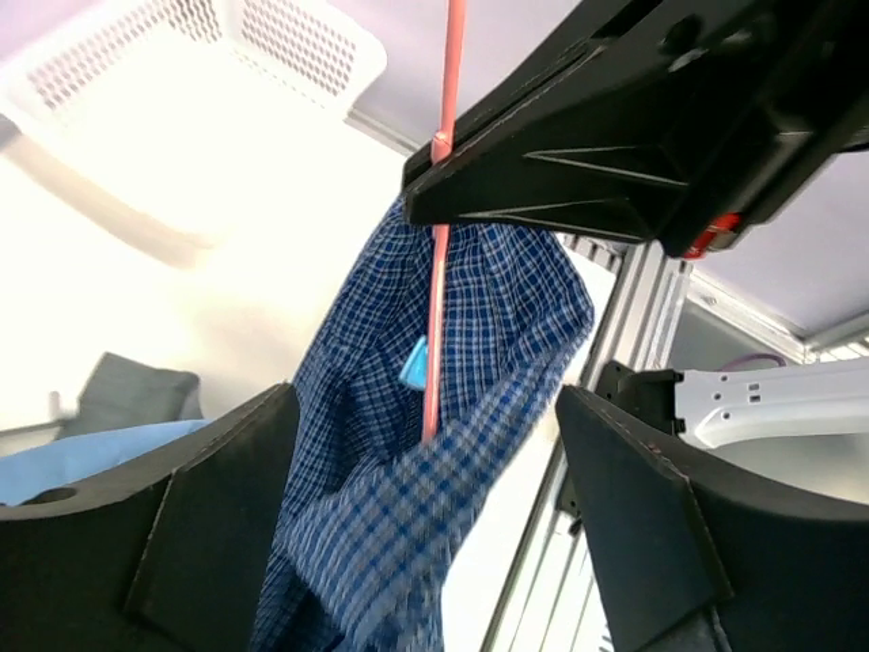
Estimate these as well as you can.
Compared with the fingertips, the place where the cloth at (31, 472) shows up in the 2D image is lower.
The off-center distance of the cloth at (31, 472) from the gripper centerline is 18cm left.
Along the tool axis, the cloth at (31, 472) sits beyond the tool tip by 2cm.
